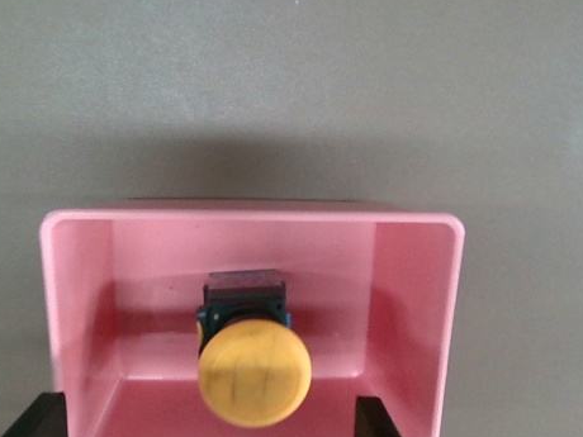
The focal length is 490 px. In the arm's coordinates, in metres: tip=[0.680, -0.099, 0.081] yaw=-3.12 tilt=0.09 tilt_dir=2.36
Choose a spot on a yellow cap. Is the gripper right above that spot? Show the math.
Yellow cap: at (254, 364)
Spot straight below the gripper: (215, 405)
Gap right in the image ≈ 0.013 m
Gap up in the image ≈ 0.014 m
Image right, in the arm's axes = (cos(yaw), sin(yaw)) = (cos(-3.12), sin(-3.12)) = (-1.000, -0.022)
Image up, in the arm's axes = (-sin(yaw), cos(yaw)) = (0.022, -1.000)
Move = gap right · image right + gap up · image up = 0.013 · (-1.000, -0.022) + 0.014 · (0.022, -1.000) = (-0.013, -0.014) m
New position = tip + move = (0.680, -0.099) + (-0.013, -0.014) = (0.667, -0.113) m
Distance to move = √((-0.013)² + (-0.014)²) = 0.019 m
Lined up (within 0.02 m)? 0.019 < 0.02, so yes
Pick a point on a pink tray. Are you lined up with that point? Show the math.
Pink tray: at (373, 275)
Spot straight below the gripper: (215, 405)
Gap right in the image ≈ 0.079 m
Gap up in the image ≈ 0.020 m
Image right, in the arm's axes = (cos(yaw), sin(yaw)) = (cos(-3.12), sin(-3.12)) = (-1.000, -0.022)
Image up, in the arm's axes = (-sin(yaw), cos(yaw)) = (0.022, -1.000)
Move = gap right · image right + gap up · image up = 0.079 · (-1.000, -0.022) + 0.020 · (0.022, -1.000) = (-0.079, -0.022) m
New position = tip + move = (0.680, -0.099) + (-0.079, -0.022) = (0.601, -0.121) m
Distance to move = √((-0.079)² + (-0.022)²) = 0.082 m
Lined up (within 0.02 m)? 0.082 ≥ 0.02, so no
